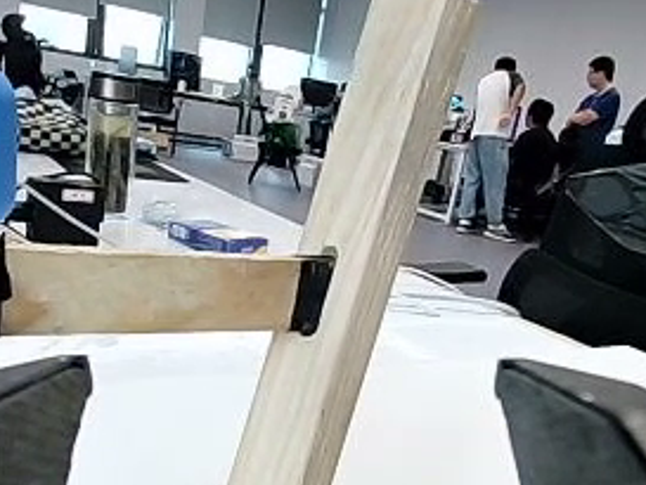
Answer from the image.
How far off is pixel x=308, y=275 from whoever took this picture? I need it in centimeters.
23.8

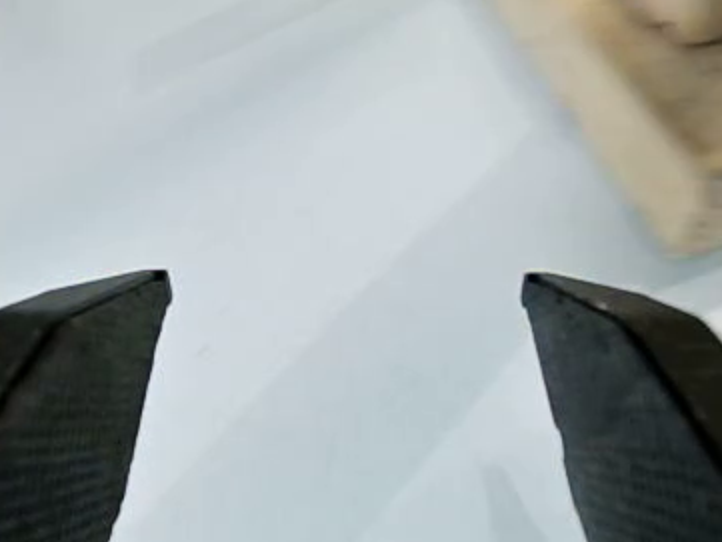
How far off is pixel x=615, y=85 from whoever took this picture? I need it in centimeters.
13.6

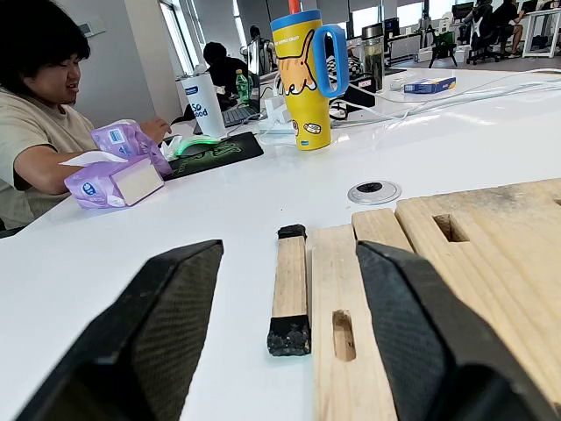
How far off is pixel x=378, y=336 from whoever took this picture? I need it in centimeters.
8.0

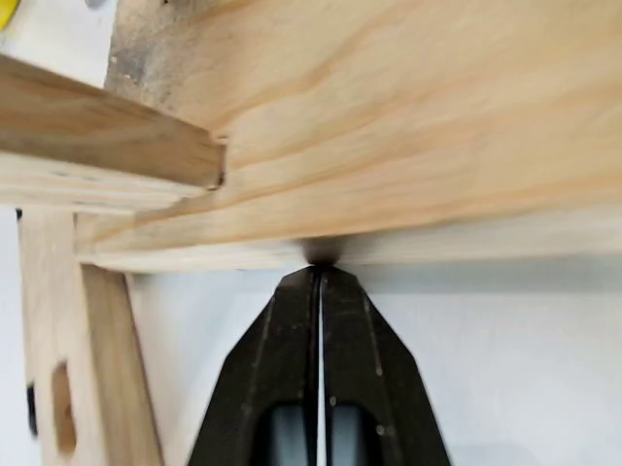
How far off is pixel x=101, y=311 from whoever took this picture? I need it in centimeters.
13.7

